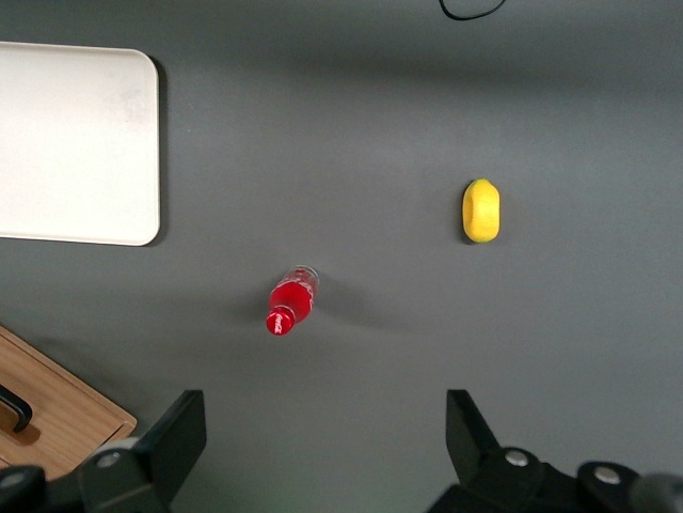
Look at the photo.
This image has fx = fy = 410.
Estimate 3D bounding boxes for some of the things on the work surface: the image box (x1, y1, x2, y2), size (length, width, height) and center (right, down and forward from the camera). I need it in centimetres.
red bottle: [266, 266, 319, 336]; [4.6, 4.2, 18.9]; [-5.5, 4.2, 51.8] cm
yellow block: [462, 178, 499, 243]; [8.3, 4.2, 5.0]; [18.9, -6.3, 56.4] cm

